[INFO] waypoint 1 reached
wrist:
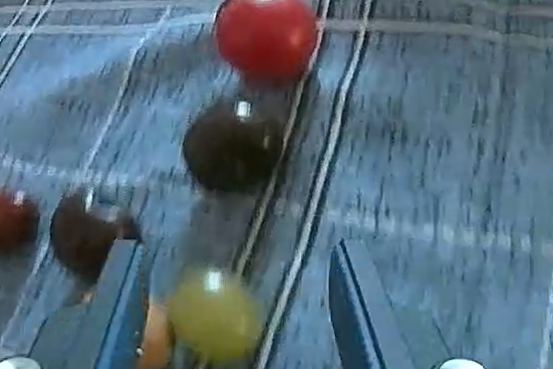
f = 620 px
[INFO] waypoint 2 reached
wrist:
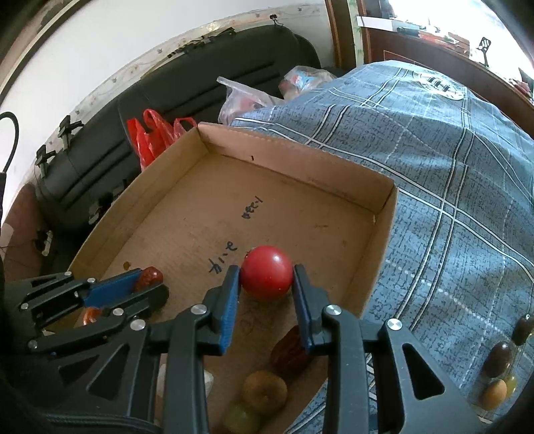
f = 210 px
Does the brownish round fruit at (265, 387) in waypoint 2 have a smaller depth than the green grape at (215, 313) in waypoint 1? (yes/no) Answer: yes
